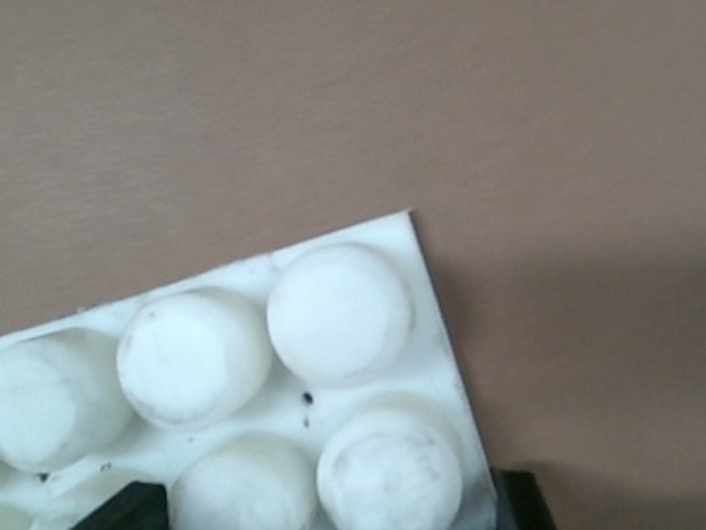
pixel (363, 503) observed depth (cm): 13.8
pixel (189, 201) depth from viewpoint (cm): 16.7
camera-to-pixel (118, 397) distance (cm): 15.6
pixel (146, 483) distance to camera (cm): 15.4
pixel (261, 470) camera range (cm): 14.7
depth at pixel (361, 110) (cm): 15.9
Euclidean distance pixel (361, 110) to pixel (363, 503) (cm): 7.8
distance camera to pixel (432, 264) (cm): 15.8
